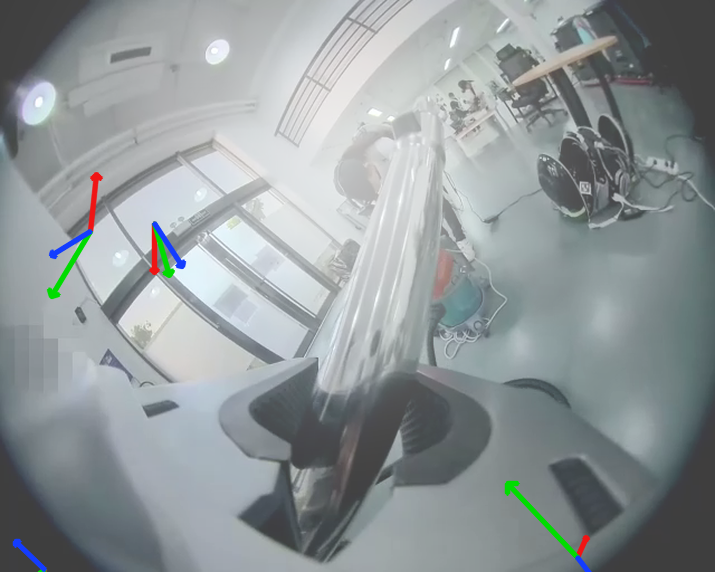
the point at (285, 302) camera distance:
2.58 meters.
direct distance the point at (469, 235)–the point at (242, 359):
2.98 meters.
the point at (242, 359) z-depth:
1.92 meters.
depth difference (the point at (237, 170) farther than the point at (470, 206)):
1.25 meters.
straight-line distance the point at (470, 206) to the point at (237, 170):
4.20 meters.
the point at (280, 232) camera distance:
2.94 meters.
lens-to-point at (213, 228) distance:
2.20 meters.
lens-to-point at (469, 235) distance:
1.28 meters.
